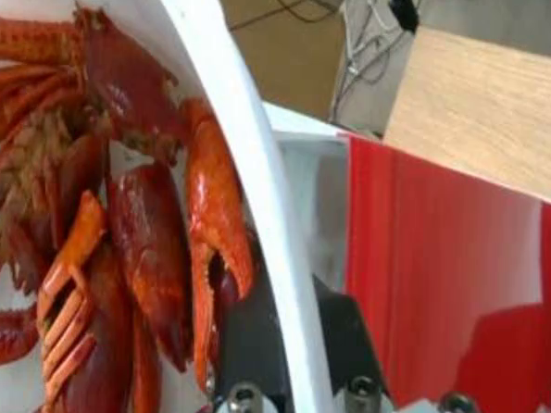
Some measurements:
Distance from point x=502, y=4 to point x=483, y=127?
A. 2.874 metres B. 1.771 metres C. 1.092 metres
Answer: C
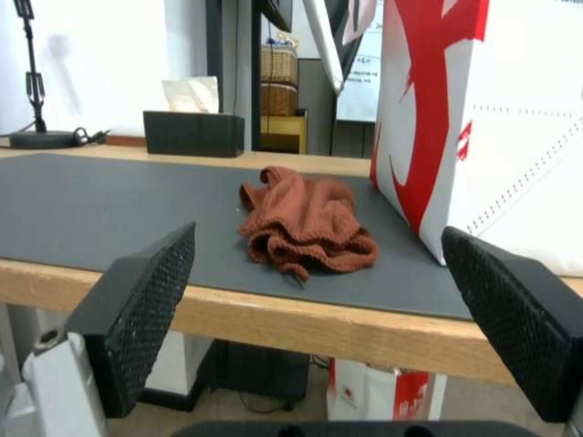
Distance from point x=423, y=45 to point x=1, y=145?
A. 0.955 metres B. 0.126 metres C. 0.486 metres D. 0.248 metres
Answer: A
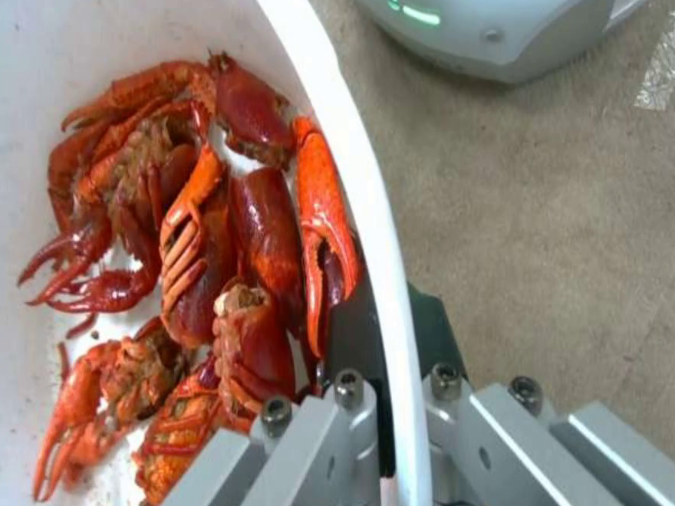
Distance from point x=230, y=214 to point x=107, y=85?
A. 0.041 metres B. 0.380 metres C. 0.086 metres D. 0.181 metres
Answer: C
